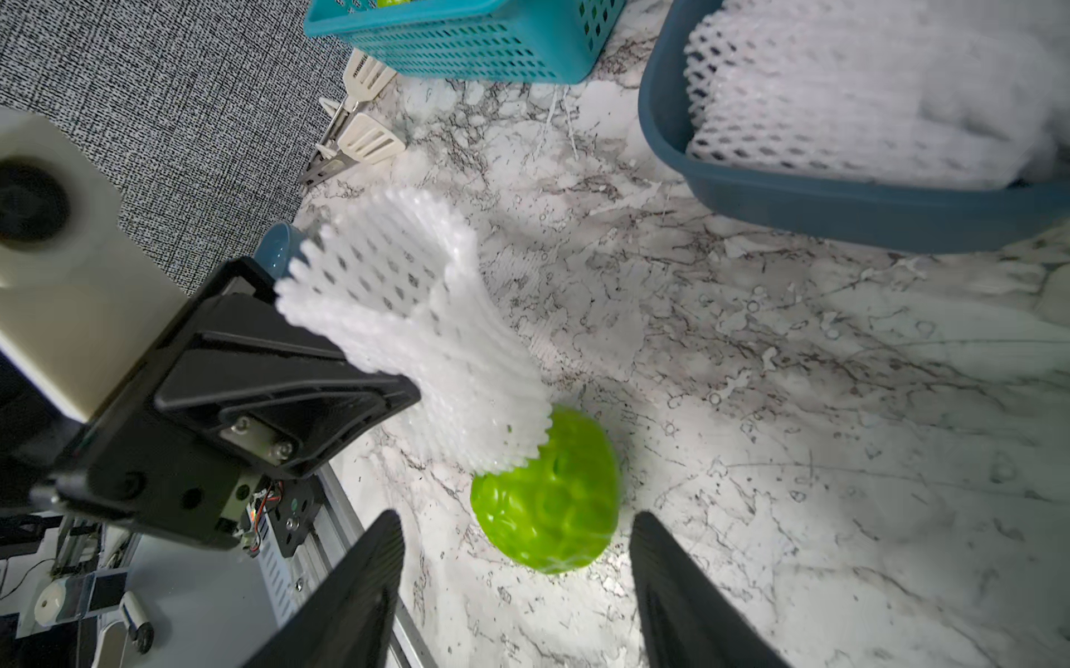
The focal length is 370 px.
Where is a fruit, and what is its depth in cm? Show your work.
Position in the image: (548, 506)
Edge pixels: (500, 549), (612, 449)
Size in the image = sqrt((612 - 500)^2 + (549 - 449)^2) = 150 px
True size ≈ 6.8 cm
Distance from the camera = focal length * true size / size in the image = 370 * 6.8 / 150 = 16.8 cm
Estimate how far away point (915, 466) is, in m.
0.148
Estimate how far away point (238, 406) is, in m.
0.125
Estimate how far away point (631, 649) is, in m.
0.188
